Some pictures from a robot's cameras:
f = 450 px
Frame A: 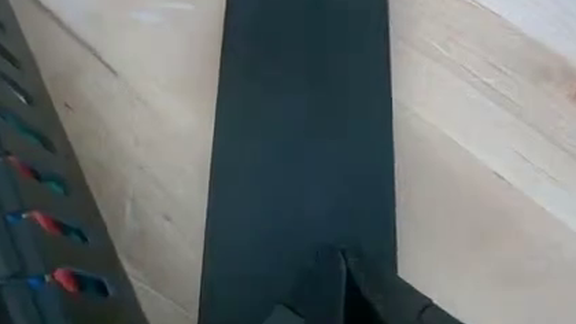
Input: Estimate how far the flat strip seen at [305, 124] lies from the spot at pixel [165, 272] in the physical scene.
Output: 0.056 m
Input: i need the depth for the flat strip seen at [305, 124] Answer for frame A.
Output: 0.127 m
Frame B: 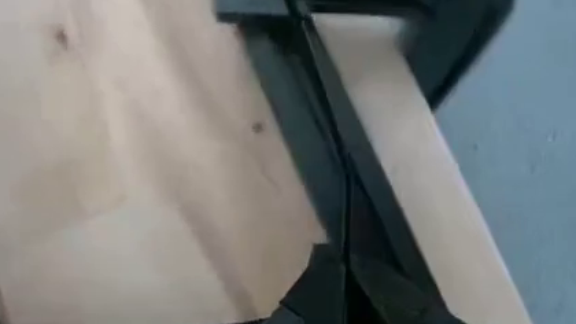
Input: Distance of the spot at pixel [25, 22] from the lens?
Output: 0.161 m
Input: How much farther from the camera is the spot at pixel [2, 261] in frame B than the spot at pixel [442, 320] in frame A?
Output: 0.073 m
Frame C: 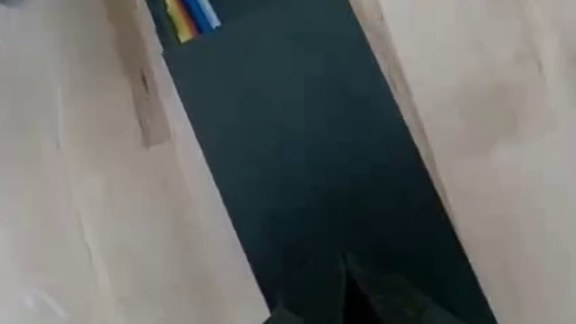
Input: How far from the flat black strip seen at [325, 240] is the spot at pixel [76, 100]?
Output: 0.120 m
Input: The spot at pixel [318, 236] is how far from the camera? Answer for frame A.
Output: 0.115 m
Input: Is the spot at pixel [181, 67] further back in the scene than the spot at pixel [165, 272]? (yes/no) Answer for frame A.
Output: yes
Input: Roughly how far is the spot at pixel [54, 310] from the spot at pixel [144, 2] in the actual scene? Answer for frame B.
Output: 0.106 m
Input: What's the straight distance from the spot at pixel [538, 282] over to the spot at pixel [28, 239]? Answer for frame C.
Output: 0.182 m
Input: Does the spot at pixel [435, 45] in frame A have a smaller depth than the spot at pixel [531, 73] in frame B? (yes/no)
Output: yes
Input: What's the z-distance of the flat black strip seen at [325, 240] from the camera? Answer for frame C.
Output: 0.100 m
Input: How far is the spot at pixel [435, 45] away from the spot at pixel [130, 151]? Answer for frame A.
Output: 0.096 m
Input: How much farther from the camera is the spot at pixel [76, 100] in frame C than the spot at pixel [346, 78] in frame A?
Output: 0.039 m
